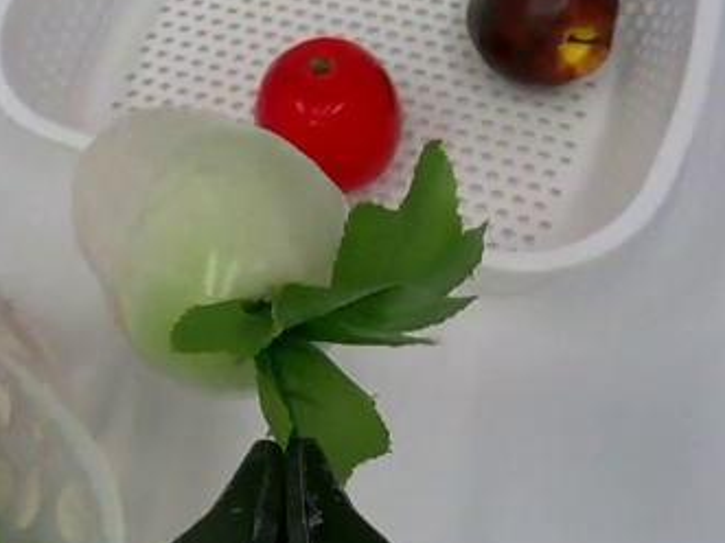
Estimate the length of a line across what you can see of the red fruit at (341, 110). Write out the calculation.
Real size ≈ 7.7 cm
Opposite edges: (277, 61), (395, 151)
Apparent size = √((395 - 277)² + (151 - 61)²) = 148 px
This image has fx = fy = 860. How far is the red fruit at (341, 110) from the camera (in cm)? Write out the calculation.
Depth = focal length × real size / apparent size = 860 × 7.7 / 148 = 44.7 cm
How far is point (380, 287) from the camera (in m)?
0.147
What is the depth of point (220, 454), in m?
0.445
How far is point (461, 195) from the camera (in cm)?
48.0
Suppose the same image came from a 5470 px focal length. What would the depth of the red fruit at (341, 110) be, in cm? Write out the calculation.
Depth = focal length × real size / apparent size = 5470 × 7.7 / 148 = 284.6 cm
